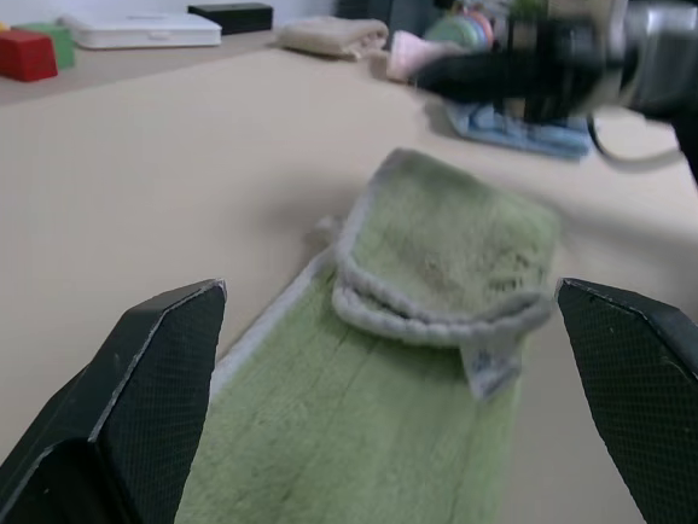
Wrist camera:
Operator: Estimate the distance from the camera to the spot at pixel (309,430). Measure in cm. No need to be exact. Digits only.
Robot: 17
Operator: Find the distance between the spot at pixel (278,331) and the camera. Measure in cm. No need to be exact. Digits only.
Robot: 21
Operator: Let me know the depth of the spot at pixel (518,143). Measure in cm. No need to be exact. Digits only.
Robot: 49
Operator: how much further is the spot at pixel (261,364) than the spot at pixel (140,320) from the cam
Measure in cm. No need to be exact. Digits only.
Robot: 12
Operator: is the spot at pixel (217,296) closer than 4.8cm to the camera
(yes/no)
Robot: No.
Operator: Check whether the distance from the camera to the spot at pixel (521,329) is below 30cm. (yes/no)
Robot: Yes.
